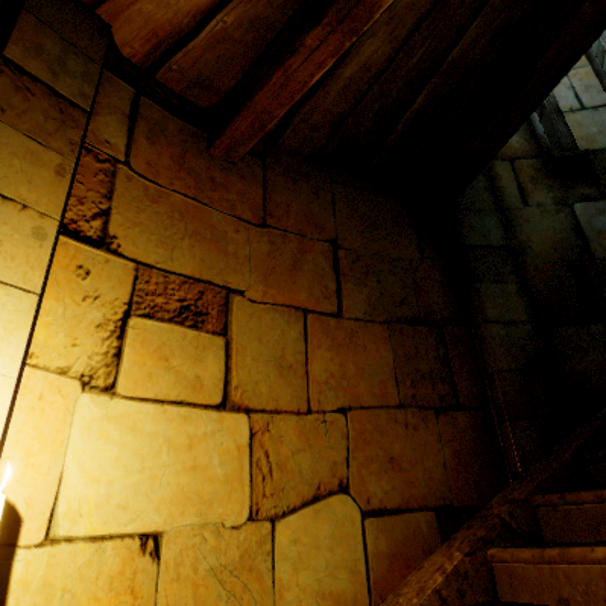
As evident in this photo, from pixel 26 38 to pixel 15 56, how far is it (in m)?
0.16

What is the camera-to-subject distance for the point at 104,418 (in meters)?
2.41

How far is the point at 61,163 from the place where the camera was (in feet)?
7.95

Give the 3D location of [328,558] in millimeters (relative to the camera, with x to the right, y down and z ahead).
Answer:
(156, 1373, 2908)

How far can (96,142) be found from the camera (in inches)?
110

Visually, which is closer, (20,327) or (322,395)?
(20,327)

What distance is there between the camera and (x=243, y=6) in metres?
2.84

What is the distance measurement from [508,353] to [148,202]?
283 cm

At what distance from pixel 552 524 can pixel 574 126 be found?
13.3 feet

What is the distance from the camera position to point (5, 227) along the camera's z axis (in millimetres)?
2128

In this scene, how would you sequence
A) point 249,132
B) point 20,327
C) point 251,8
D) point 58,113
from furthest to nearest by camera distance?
point 249,132 > point 251,8 > point 58,113 > point 20,327

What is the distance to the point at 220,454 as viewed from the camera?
2778mm

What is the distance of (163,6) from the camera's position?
2.83 metres

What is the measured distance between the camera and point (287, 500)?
9.55ft

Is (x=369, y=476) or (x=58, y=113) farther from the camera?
(x=369, y=476)

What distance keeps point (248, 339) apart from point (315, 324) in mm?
543

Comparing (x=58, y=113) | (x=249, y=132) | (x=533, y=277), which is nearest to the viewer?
(x=58, y=113)

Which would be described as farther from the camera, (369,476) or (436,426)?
(436,426)

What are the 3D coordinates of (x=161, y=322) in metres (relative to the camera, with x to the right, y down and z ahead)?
(-0.77, 0.09, 2.79)

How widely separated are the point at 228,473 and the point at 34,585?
0.95 meters

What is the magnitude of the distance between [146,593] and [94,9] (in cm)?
312

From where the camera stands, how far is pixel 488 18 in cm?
293

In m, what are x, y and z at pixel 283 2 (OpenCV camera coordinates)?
(-0.13, -1.88, 2.81)
